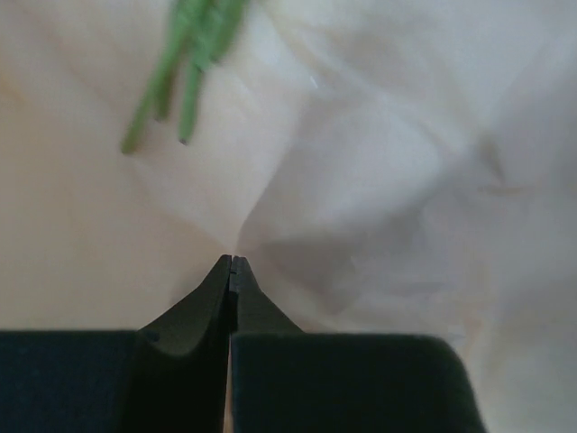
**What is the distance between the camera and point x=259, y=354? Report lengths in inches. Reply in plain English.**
Point x=259, y=354 lies at roughly 1.3in from the camera.

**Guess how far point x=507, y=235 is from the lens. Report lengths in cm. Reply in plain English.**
From where the picture was taken, point x=507, y=235 is about 10.9cm away.

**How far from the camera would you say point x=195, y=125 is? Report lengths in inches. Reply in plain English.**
The range from the camera to point x=195, y=125 is 5.8in.

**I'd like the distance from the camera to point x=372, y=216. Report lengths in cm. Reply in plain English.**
Point x=372, y=216 appears at a camera distance of 12.2cm.

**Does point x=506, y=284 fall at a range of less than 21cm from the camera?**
yes

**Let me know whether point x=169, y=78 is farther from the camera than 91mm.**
yes

